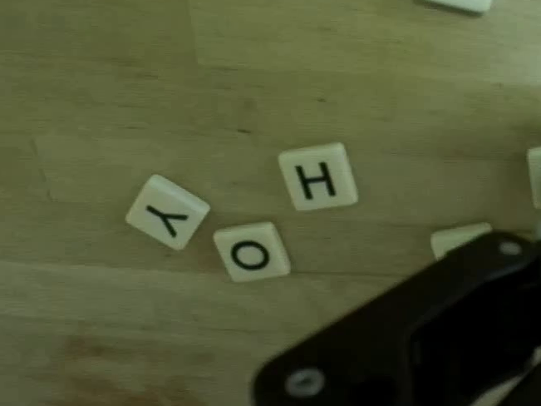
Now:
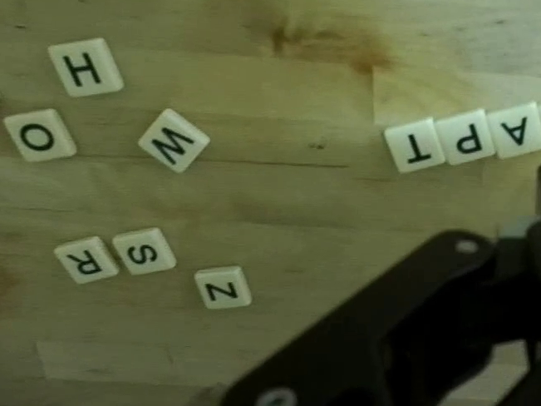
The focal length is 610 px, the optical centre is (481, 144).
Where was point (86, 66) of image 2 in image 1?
[322, 176]
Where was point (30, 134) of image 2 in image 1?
[242, 252]
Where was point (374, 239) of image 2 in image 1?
out of view
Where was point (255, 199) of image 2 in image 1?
hidden
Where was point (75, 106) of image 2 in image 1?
[298, 220]
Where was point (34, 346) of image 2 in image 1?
out of view
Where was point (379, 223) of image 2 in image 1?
out of view
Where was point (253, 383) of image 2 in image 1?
on the gripper
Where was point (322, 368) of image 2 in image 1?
on the gripper
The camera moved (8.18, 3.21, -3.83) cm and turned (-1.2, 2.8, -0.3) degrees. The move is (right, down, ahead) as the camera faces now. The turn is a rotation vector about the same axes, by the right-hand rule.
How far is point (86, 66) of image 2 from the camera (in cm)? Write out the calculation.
Same point in image 1: (322, 176)
Lens distortion: small
Corrected for the turn = (322, 176) rotated by (1.2, -2.8, 0.3) degrees = (290, 163)
Disparity in x = 290 - 86 = 204 px
Pixels from centre = 290 - 481 = -191 px
Depth = (focal length × move right - pixels from centre × move ahead) / disparity = (610 × 8.18 - (-191) × (-3.83)) / 204 = (4989.8 - 731.53) / 204 = 4258.27 / 204 = 20.9 cm
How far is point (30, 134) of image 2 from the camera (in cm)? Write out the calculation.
Same point in image 1: (242, 252)
Lens distortion: small
Corrected for the turn = (242, 252) rotated by (1.2, -2.8, 0.3) degrees = (207, 240)
Disparity in x = 207 - 30 = 177 px
Pixels from centre = 207 - 481 = -274 px
Depth = (focal length × move right - pixels from centre × move ahead) / disparity = (610 × 8.18 - (-274) × (-3.83)) / 177 = (4989.8 - 1049.42) / 177 = 3940.38 / 177 = 22.3 cm
